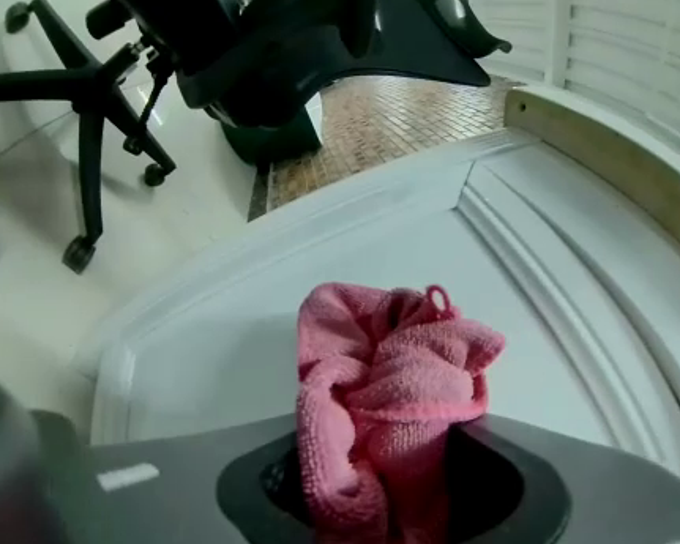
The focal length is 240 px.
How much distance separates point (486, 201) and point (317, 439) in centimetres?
18.2

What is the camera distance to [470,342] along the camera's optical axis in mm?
80

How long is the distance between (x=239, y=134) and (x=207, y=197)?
0.65m

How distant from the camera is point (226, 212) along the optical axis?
110.2 centimetres

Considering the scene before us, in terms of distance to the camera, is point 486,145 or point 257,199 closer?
point 486,145

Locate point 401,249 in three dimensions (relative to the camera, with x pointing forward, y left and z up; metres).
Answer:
(0.160, -0.042, 0.016)

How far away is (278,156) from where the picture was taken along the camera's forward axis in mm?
1625

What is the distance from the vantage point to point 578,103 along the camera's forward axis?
13.0 cm

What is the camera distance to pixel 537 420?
0.236 feet

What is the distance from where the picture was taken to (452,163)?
7.74 inches

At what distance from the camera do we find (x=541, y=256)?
4.42 inches

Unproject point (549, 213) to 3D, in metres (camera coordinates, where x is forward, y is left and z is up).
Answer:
(0.126, -0.146, 0.045)

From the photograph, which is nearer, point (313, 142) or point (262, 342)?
point (262, 342)

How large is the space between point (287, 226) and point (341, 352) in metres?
0.16

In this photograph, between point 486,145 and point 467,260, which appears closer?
point 467,260

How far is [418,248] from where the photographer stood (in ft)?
0.51

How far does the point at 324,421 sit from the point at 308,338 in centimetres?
4.0

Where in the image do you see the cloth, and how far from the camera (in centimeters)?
[388,385], 7.2 centimeters
